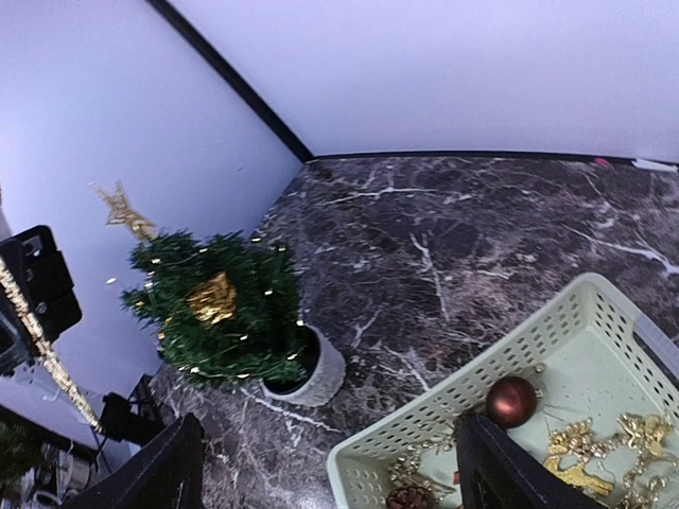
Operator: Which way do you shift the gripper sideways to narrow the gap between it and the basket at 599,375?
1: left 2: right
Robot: 2
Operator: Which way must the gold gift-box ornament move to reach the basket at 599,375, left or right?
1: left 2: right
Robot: 2
